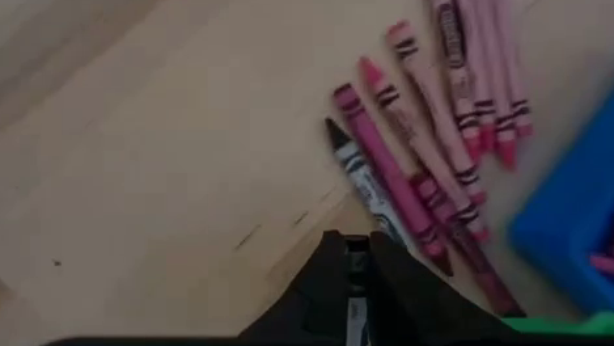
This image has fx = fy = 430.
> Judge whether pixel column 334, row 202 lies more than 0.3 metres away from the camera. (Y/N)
N
